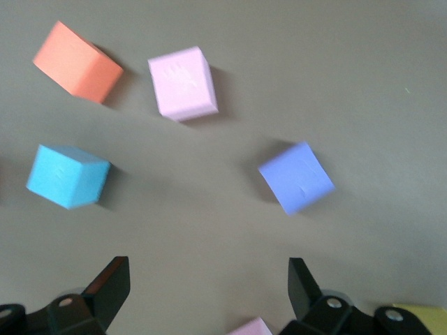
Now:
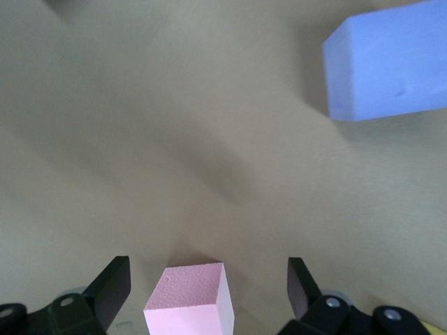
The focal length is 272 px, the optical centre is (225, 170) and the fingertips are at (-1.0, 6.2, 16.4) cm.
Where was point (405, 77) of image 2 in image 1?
[299, 185]
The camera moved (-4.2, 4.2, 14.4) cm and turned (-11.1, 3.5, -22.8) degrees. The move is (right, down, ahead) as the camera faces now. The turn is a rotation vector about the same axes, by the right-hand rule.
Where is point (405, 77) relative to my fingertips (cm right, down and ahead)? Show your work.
Match in image 1: (299, 185)
Lens distortion: small
Without the rotation = (299, 185) rotated by (11.1, -3.5, 22.8) degrees = (281, 158)
Disparity in x = 281 - 405 = -124 px
Pixels from centre = 281 - 225 = 56 px
Depth = (focal length × move right - pixels from centre × move ahead) / disparity = (272 × (-4.2) - 56 × 14.4) / (-124) = (-1142.4 - 806.4) / (-124) = -1948.8 / (-124) = 15.7 cm
Right of the camera ≈ 10.5 cm
Down from the camera ≈ -5.5 cm
From the fingertips = (right, down, depth) - fingertips = (10.5, -5.5, 15.7) - (-1.0, 6.2, 16.4) = (11.5, -11.7, -0.7) cm
Between the fingers? no
